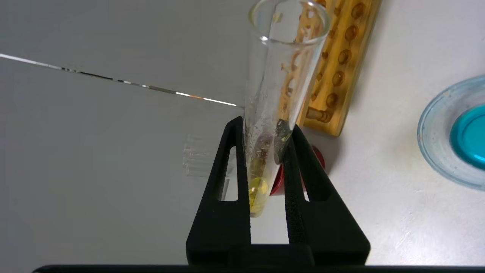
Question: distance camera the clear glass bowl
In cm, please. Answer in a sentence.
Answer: It's 23 centimeters away.

